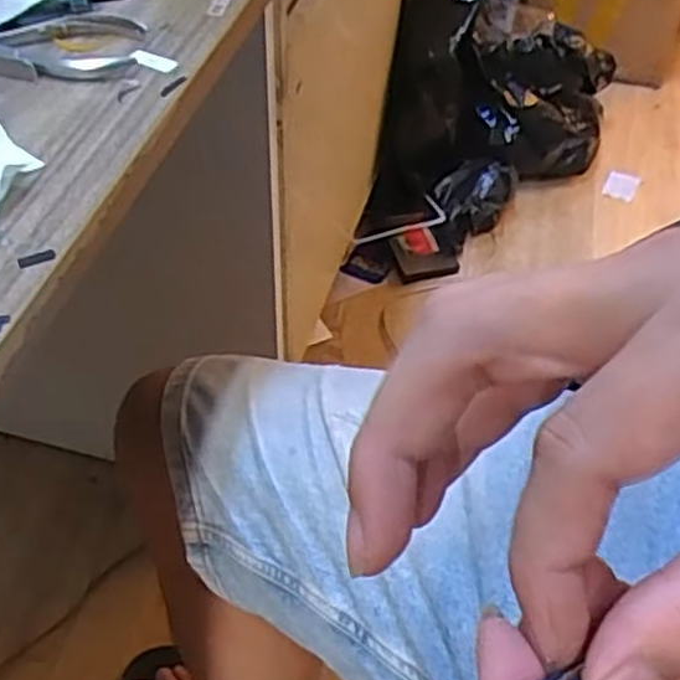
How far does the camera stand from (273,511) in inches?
18.50

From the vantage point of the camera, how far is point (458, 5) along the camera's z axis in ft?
4.44

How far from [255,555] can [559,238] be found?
3.767 ft

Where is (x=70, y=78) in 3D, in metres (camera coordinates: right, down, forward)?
(-0.121, -0.117, 0.382)

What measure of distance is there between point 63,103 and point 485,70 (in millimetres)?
1177

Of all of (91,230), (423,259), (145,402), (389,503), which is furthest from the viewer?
(423,259)

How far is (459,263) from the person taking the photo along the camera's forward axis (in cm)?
142.4

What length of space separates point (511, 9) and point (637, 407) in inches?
57.57

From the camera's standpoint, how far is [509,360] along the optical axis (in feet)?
0.62

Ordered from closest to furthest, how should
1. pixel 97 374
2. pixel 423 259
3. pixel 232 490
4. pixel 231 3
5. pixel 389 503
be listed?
pixel 389 503, pixel 231 3, pixel 232 490, pixel 97 374, pixel 423 259

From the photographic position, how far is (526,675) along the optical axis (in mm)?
187

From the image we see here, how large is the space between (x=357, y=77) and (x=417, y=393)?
1263 millimetres

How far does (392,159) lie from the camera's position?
56.72 inches

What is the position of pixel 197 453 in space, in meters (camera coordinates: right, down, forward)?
(-0.084, 0.067, 0.501)

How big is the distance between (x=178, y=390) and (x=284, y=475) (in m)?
0.11

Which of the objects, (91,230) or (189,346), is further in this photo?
(189,346)

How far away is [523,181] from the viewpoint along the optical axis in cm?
151.6

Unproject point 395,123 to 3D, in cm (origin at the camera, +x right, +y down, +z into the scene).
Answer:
(8.8, -35.3, 142.9)

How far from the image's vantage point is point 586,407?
7.22 inches

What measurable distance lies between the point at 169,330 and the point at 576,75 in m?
0.86

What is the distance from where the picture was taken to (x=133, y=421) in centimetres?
57.1

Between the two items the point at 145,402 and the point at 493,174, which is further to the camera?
the point at 493,174

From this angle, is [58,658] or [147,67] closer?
[147,67]
